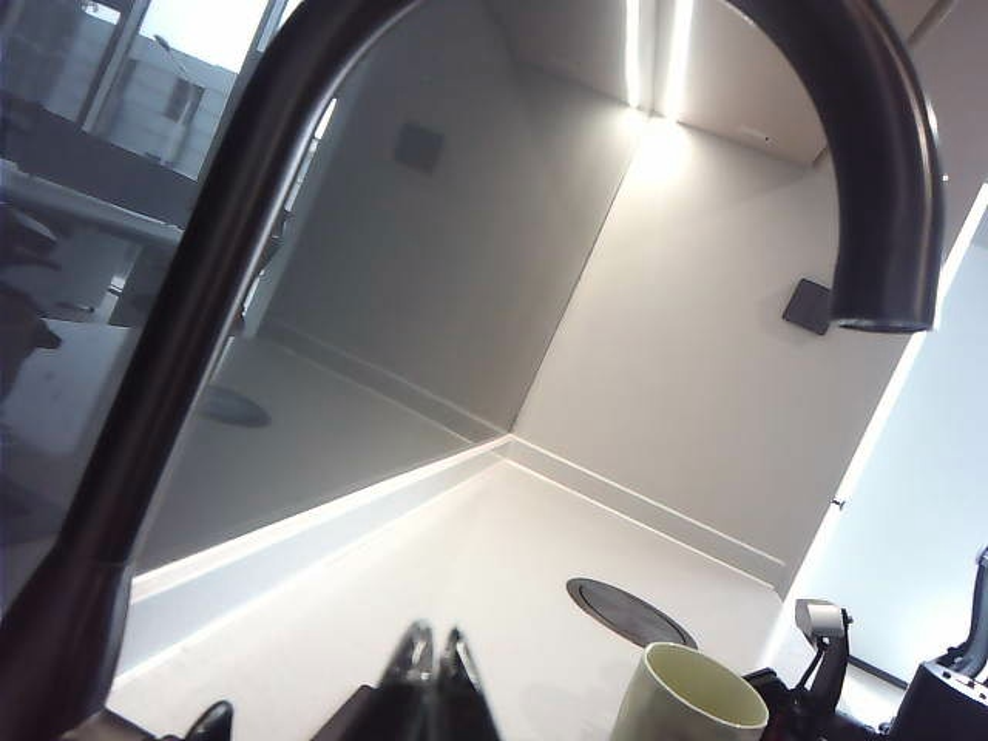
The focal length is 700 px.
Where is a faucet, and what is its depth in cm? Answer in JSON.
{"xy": [64, 624], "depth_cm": 21.8}
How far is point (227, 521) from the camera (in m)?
0.488
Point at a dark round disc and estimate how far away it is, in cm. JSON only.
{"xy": [633, 618], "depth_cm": 82.7}
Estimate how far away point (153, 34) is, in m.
0.272
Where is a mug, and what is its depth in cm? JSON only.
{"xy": [667, 710], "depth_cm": 45.2}
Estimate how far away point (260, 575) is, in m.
0.510
